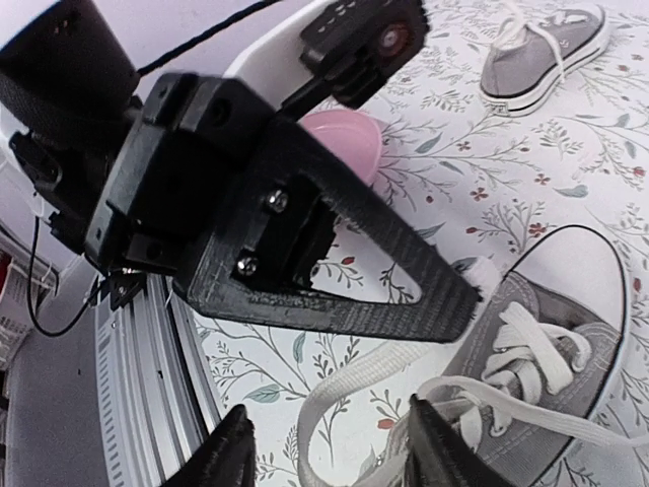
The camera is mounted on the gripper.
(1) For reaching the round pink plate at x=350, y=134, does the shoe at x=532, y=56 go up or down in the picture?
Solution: down
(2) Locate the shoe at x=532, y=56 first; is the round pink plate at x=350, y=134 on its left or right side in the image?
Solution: left
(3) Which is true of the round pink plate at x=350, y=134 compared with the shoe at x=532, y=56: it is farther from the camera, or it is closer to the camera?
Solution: farther
